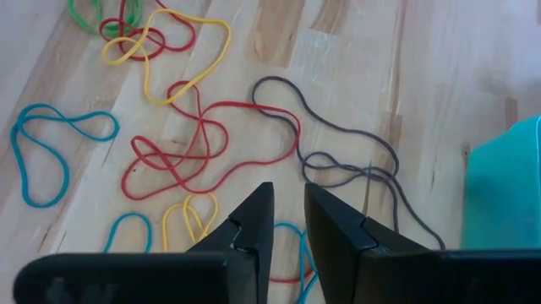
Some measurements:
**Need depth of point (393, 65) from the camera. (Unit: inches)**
Depth: 10.2 in.

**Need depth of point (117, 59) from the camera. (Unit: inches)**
Depth: 9.4 in.

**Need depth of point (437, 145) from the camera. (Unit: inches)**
Depth: 9.5 in.

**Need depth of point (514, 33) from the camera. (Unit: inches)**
Depth: 11.0 in.

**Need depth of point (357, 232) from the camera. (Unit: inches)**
Depth: 2.6 in.

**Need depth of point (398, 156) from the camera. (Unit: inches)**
Depth: 9.3 in.

